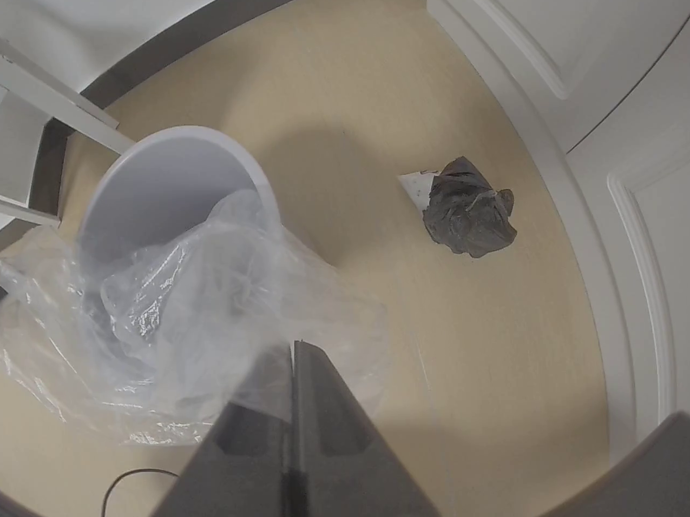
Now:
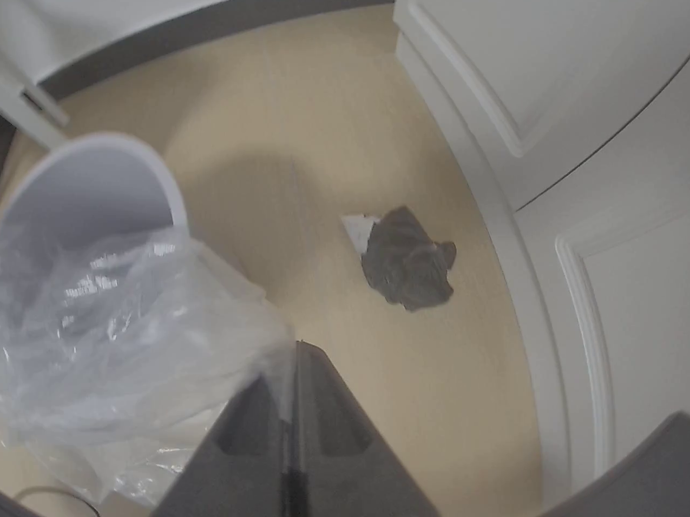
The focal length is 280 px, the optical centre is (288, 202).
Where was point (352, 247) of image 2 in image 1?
[412, 204]
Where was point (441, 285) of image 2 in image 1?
[505, 228]
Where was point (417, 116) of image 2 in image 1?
[458, 68]
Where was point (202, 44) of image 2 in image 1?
[232, 30]
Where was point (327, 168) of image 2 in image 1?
[377, 132]
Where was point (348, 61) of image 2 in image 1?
[380, 23]
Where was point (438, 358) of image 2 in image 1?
[504, 304]
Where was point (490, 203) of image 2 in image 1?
[541, 148]
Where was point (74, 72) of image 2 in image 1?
[114, 78]
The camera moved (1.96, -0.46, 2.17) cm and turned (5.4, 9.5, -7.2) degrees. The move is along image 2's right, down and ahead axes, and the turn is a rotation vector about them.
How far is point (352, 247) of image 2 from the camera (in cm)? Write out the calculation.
In image 1: (412, 204)
Lens distortion: small
Corrected for the turn = (412, 204) rotated by (-5.4, -9.5, 7.2) degrees = (358, 242)
Shift in x = 358 - 352 = 6 px, too small to triangulate
Depth by eye: about 38.3 cm
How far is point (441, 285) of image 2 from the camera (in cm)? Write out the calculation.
In image 1: (505, 228)
Lens distortion: too large to triangulate
Depth by eye: about 19.9 cm
